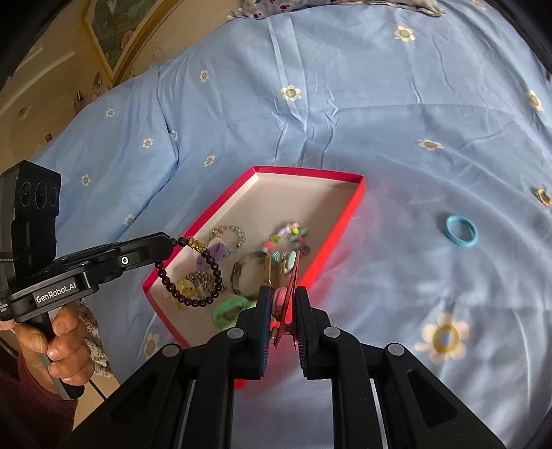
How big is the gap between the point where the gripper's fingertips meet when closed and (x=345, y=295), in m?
0.080

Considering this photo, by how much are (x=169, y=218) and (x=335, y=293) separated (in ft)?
1.449

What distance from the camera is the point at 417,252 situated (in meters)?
0.177

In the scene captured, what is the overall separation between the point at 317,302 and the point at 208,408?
0.514ft

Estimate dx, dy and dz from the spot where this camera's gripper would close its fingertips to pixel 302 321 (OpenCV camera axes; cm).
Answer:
(0.9, 0.1, -4.1)

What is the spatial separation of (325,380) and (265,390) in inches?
1.97

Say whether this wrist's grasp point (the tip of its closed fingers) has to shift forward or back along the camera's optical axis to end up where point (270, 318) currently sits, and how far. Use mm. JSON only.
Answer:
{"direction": "back", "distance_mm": 31}

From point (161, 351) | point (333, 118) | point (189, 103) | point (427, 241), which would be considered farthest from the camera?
point (189, 103)

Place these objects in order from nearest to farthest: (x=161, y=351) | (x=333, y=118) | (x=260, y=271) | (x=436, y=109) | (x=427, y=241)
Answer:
(x=161, y=351)
(x=427, y=241)
(x=260, y=271)
(x=436, y=109)
(x=333, y=118)

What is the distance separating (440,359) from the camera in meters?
0.106

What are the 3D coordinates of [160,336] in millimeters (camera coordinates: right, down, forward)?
(-156, 129, 224)

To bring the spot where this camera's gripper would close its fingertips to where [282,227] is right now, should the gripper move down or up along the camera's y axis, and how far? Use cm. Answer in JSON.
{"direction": "up", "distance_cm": 4.9}

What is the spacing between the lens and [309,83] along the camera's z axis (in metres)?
0.391

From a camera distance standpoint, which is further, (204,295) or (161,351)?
(204,295)

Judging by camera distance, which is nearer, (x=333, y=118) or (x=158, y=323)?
(x=158, y=323)

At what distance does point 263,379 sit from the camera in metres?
0.150

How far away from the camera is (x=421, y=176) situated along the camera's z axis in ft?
0.720

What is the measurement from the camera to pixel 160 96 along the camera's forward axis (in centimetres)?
63.6

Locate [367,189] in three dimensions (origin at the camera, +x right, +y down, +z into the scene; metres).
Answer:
(0.119, -0.064, 0.267)

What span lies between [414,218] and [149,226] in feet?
1.925

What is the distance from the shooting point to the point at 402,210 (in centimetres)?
22.0

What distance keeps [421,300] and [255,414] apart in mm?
169

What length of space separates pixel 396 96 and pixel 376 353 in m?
0.456

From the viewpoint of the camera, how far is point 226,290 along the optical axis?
0.785 ft

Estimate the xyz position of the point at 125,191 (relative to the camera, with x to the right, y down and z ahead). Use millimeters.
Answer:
(-545, -162, 591)

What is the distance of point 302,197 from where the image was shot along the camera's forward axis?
30.5cm
